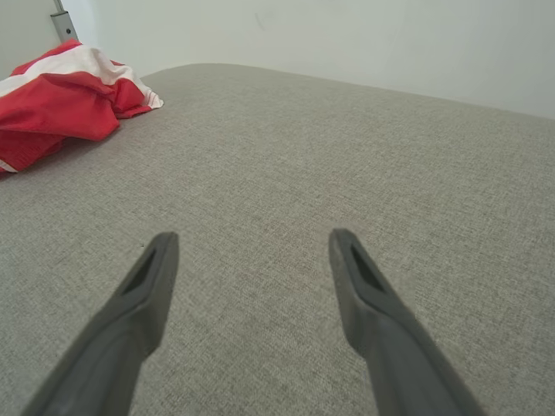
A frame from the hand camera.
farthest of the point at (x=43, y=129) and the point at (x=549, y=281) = The point at (x=43, y=129)
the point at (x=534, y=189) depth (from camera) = 0.220 meters
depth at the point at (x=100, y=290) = 0.200 meters
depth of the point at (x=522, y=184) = 0.224 meters
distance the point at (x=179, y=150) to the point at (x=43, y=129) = 0.104 meters
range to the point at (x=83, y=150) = 0.316 meters
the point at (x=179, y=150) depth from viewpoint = 0.292 meters
